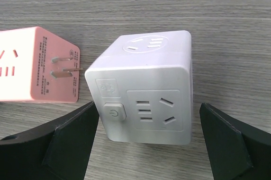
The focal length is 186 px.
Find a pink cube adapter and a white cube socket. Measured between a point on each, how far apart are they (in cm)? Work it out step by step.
Pink cube adapter: pixel (33, 67), depth ~ 13.9 cm
White cube socket: pixel (147, 100), depth ~ 10.4 cm
Difference in the image plane ~ 9.0 cm
Depth difference = 13.9 - 10.4 = 3.5 cm
Straight-line distance = sqrt(difference in the image plane**2 + depth difference**2) = sqrt(9.0**2 + 3.5**2) = 9.7 cm
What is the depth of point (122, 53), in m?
0.11
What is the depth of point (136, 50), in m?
0.11
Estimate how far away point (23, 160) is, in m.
0.06
